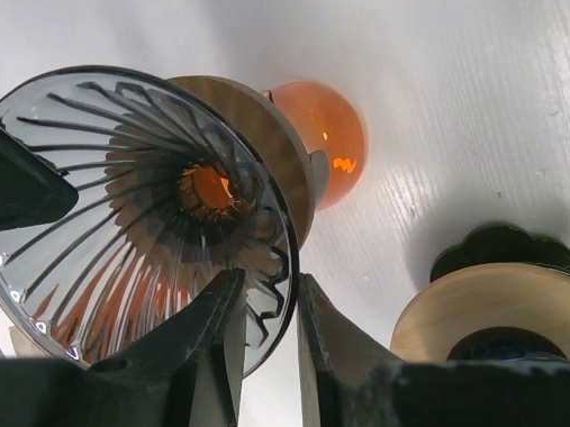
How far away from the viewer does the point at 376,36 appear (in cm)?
28.1

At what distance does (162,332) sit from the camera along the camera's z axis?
0.295 ft

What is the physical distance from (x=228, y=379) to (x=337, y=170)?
0.221 m

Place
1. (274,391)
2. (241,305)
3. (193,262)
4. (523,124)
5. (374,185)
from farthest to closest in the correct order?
1. (274,391)
2. (374,185)
3. (523,124)
4. (193,262)
5. (241,305)

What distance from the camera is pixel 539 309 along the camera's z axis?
20.5 centimetres

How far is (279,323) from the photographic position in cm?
14.2

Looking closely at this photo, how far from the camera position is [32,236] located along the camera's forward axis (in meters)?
0.152

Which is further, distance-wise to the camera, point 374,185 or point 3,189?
point 374,185

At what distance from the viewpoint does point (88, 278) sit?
166 millimetres

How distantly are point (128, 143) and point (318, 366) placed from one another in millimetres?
119

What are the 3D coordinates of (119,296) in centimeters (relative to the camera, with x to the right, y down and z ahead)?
(-6.5, 3.2, 17.2)

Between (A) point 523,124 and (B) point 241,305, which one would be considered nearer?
(B) point 241,305

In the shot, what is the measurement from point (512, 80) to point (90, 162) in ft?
0.789

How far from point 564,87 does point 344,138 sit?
0.133 m

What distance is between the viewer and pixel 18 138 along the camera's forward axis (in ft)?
0.437

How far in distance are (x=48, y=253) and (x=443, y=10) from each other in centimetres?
25.0

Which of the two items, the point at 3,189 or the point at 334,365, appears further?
the point at 3,189

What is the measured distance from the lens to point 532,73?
26.0 cm

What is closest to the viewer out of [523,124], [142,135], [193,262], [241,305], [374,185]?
[241,305]

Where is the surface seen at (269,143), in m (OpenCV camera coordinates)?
(-0.006, -0.027, 0.170)

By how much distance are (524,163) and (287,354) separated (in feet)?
0.779

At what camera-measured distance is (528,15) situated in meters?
0.252

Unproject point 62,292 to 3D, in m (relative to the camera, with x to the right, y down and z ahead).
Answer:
(-0.081, 0.029, 0.159)
